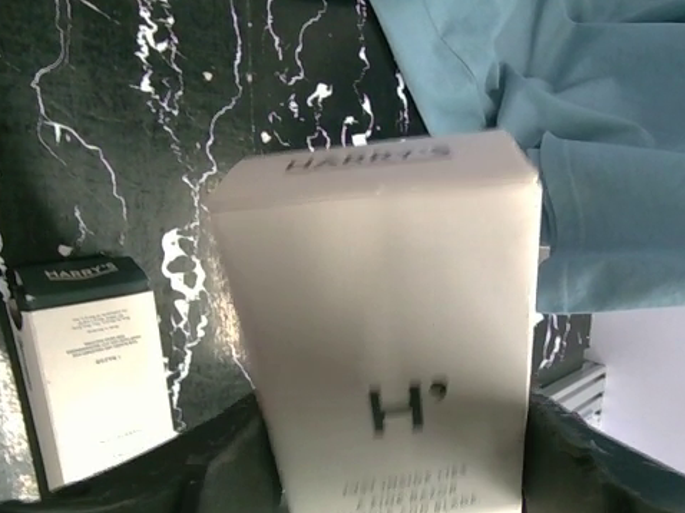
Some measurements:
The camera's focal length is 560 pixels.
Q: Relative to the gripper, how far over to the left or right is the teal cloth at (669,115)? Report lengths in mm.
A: The sideways correction needed to align the end effector with the teal cloth at (669,115) is 214 mm to the right.
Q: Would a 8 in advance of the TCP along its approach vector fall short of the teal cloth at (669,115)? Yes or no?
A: Yes
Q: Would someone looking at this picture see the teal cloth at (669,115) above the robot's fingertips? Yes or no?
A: Yes.
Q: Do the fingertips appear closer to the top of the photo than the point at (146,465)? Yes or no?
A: Yes.
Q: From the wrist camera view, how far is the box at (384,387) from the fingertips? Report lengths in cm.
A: The box at (384,387) lies roughly 3.9 cm from the fingertips.
